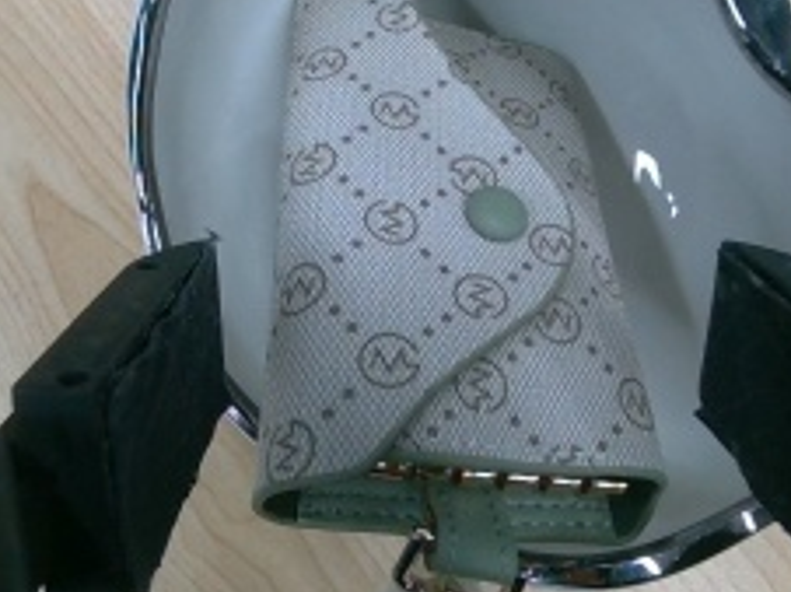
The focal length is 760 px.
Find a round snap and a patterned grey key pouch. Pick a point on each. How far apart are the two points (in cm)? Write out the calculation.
Round snap: pixel (491, 204), depth: about 12.4 cm
Patterned grey key pouch: pixel (456, 401), depth: about 11.0 cm
Gap in the image plane: about 3.0 cm
Depth gap = 12.4 - 11.0 = 1.4 cm
Straight-line distance = sqrt(gap in the image plane^2 + depth gap^2) = sqrt(3.0^2 + 1.4^2) = 3.3 cm
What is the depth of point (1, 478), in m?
0.061
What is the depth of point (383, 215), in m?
0.120
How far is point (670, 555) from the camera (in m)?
0.111
